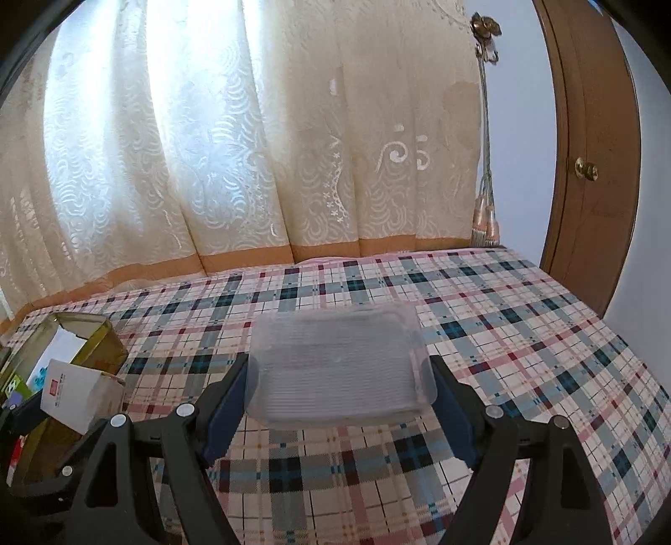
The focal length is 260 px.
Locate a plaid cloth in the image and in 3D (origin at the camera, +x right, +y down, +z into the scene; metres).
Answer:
(524, 335), at (0.197, 0.049, 0.219)

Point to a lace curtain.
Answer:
[251, 146]

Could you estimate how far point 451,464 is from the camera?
0.414 ft

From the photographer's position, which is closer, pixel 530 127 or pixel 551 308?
pixel 551 308

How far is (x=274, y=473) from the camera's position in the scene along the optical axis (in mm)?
130

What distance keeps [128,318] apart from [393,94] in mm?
476

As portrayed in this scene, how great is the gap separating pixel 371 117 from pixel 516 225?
1.366 feet

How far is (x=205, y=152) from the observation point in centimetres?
27.1

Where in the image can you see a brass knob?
[587, 169]

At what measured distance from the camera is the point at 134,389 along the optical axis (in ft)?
0.58

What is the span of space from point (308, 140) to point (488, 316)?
1.007ft

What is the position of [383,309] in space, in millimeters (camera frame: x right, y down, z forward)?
(21, 10, 123)

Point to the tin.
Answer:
[100, 340]

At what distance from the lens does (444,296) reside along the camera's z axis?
0.964 feet

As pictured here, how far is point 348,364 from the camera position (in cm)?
10.6

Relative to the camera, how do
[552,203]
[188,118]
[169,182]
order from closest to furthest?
[188,118]
[169,182]
[552,203]

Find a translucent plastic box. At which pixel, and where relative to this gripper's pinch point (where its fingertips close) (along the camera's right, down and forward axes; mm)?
(339,364), offset (-1, -5, -24)

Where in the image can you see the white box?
[71,390]

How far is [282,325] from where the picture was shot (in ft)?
0.39

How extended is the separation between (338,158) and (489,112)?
31.9 cm

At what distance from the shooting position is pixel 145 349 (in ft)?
0.75

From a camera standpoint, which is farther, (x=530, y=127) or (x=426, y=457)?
(x=530, y=127)

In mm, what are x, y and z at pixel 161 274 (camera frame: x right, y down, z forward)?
(-294, -24, 356)
